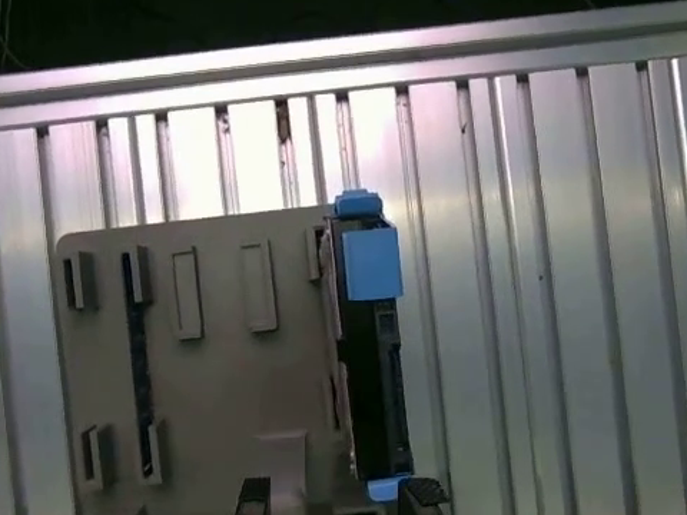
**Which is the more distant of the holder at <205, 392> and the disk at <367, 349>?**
holder

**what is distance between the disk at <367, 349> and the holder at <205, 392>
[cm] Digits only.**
18

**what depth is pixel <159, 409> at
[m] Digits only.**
0.35

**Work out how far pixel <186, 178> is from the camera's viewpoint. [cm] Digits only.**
37

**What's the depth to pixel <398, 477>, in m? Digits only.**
0.21

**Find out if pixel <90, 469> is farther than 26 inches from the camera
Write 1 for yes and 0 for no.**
0

